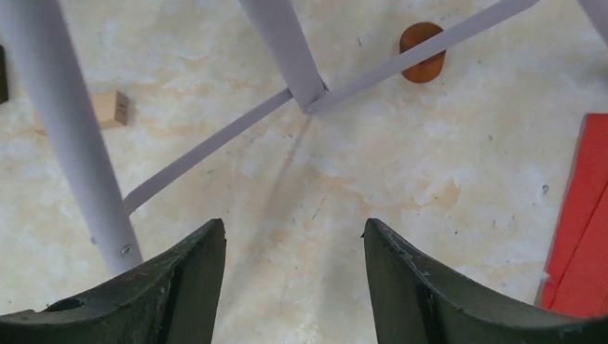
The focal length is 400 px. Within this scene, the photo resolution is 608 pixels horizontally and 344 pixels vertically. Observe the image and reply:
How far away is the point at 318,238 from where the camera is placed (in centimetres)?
26.5

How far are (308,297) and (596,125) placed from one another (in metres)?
0.207

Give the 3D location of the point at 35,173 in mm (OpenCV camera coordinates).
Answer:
(-219, 1, 327)

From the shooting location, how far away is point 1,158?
1.110 feet

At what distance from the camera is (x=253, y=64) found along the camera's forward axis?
12.08 inches

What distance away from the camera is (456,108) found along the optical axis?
266 millimetres

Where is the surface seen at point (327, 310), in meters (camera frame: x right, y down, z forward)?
(0.015, 0.088, 0.253)

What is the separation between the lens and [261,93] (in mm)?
300

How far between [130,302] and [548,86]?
0.274m

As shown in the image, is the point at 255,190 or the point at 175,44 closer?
the point at 255,190

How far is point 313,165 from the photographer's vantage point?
0.278m

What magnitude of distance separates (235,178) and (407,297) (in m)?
0.211

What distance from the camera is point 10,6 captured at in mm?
83

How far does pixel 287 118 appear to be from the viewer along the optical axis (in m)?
0.290

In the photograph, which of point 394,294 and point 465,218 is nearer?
point 394,294

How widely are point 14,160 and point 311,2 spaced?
27.8 centimetres

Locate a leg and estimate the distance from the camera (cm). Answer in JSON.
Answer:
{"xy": [50, 103], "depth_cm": 10.2}

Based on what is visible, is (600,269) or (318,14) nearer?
(600,269)
